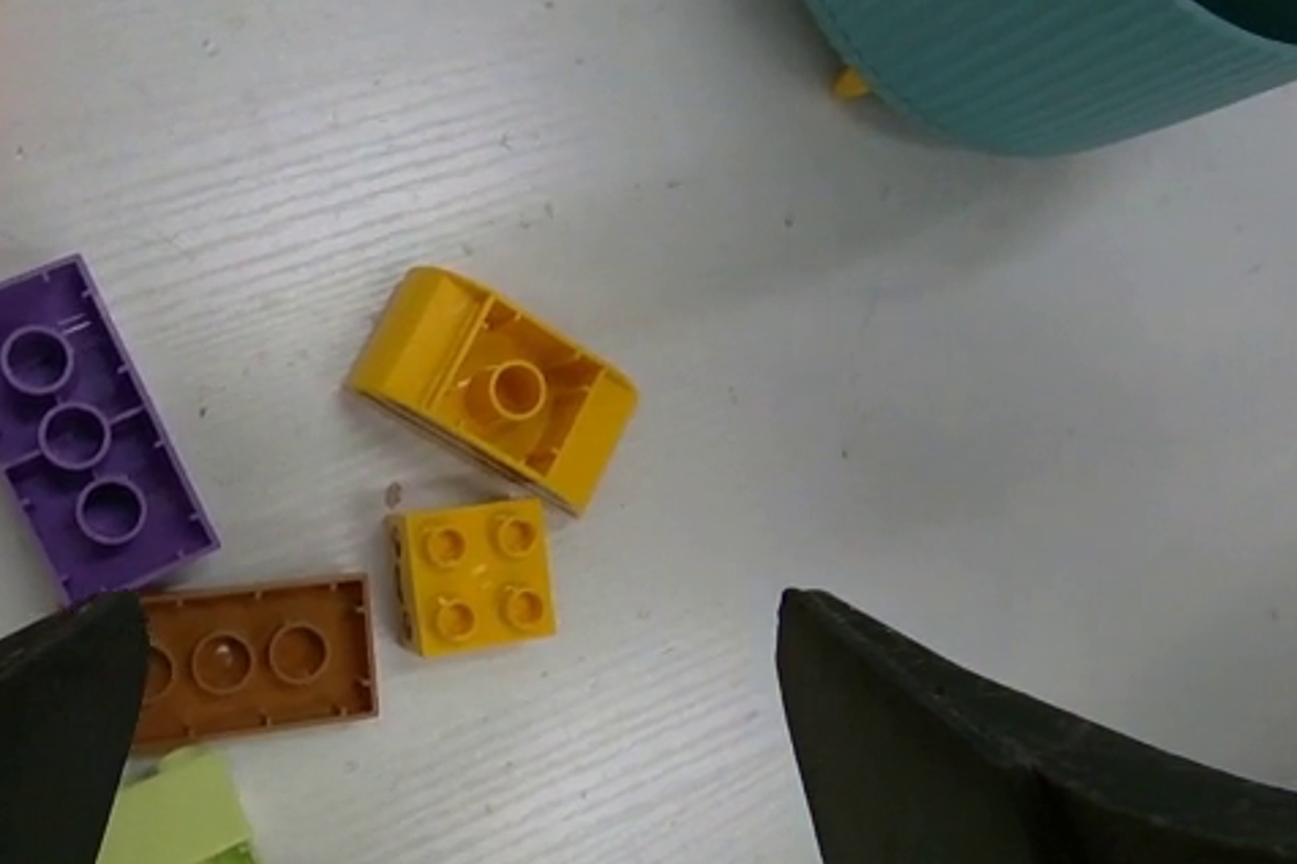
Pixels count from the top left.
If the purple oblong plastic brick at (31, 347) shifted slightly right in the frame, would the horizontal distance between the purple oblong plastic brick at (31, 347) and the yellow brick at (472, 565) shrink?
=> Yes.
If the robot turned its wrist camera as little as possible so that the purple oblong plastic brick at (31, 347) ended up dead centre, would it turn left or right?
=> Left.
